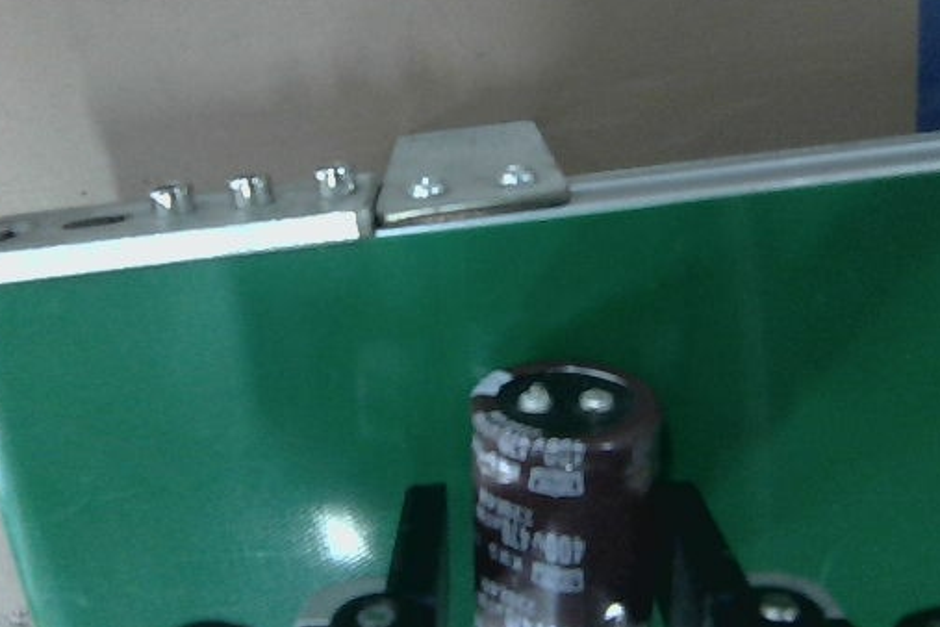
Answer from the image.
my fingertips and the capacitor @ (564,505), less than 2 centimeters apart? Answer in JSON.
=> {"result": false}
